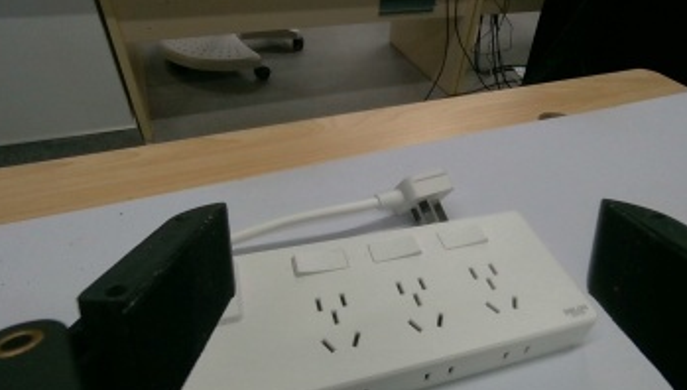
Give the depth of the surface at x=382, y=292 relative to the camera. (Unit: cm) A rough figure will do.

23

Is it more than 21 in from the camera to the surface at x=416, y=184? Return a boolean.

false

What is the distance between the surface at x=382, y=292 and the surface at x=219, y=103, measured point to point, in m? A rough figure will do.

1.59

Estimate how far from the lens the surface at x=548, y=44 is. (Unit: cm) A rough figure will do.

141

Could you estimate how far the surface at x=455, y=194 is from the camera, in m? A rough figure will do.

0.33

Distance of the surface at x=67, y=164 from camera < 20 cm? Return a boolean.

false

